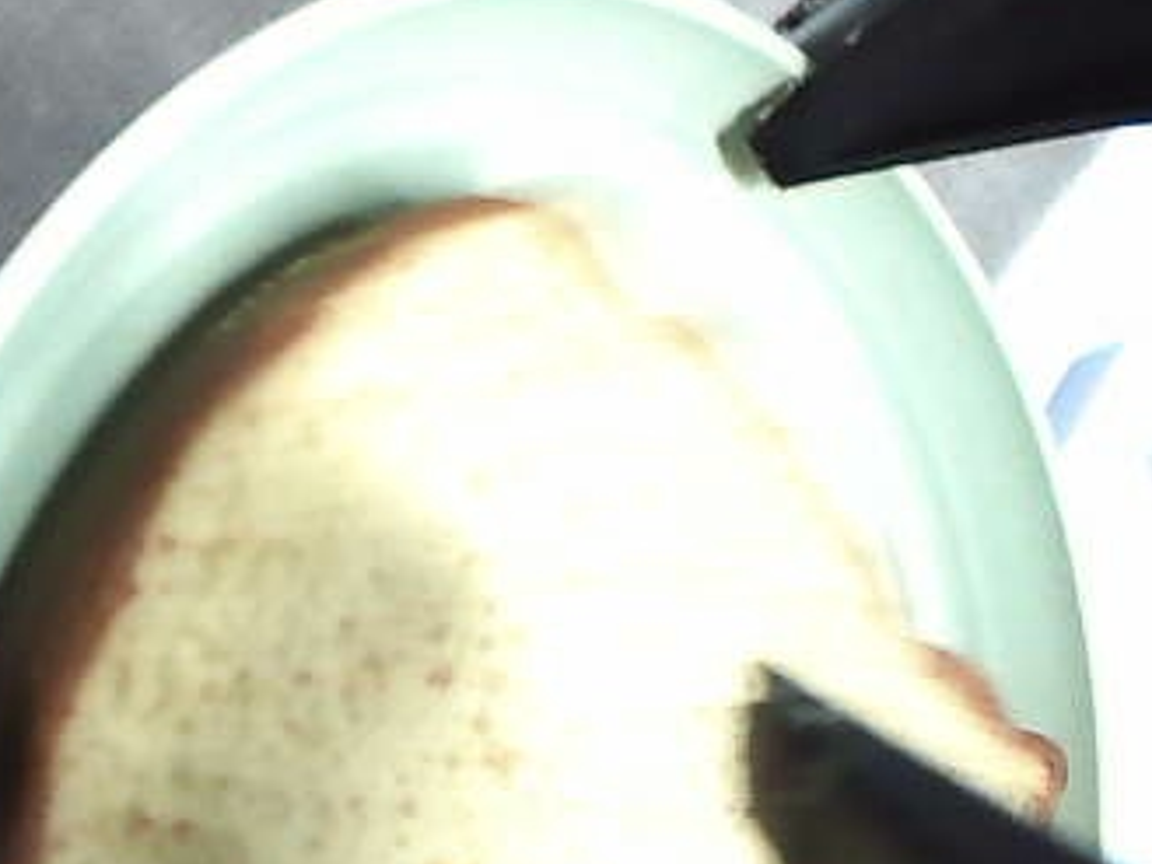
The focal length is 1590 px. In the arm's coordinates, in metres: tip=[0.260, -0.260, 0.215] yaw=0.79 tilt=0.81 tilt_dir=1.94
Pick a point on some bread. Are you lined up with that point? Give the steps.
Bread: at (449, 715)
Going straight down, the gripper lands at: (347, 729)
Gap right in the picture ≈ 0.010 m
Gap up in the picture ≈ 0.001 m
Picture right, in the arm's axes = (cos(yaw), sin(yaw)) = (cos(0.79), sin(0.79)) = (0.704, 0.710)
Picture up, in the arm's axes = (-sin(yaw), cos(yaw)) = (-0.710, 0.704)
Move = gap right · picture right + gap up · picture up = 0.010 · (0.704, 0.710) + 0.001 · (-0.710, 0.704) = (0.006, 0.008) m
Target = tip + move = (0.260, -0.260) + (0.006, 0.008) = (0.266, -0.252) m
Distance to move = √(0.006² + 0.008²) = 0.010 m
Lined up (within 0.02 m)? 0.010 < 0.02, so yes
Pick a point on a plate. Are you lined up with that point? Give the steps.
Plate: at (274, 117)
Going straight down, the gripper lands at: (347, 729)
Gap right in the picture ≈ -0.011 m
Gap up in the picture ≈ 0.052 m
Picture right, in the arm's axes = (cos(yaw), sin(yaw)) = (cos(0.79), sin(0.79)) = (0.704, 0.710)
Picture up, in the arm's axes = (-sin(yaw), cos(yaw)) = (-0.710, 0.704)
Move = gap right · picture right + gap up · picture up = -0.011 · (0.704, 0.710) + 0.052 · (-0.710, 0.704) = (-0.045, 0.029) m
Target = tip + move = (0.260, -0.260) + (-0.045, 0.029) = (0.215, -0.231) m
Distance to move = √((-0.045)² + 0.029²) = 0.054 m
Lined up (within 0.02 m)? 0.054 ≥ 0.02, so no
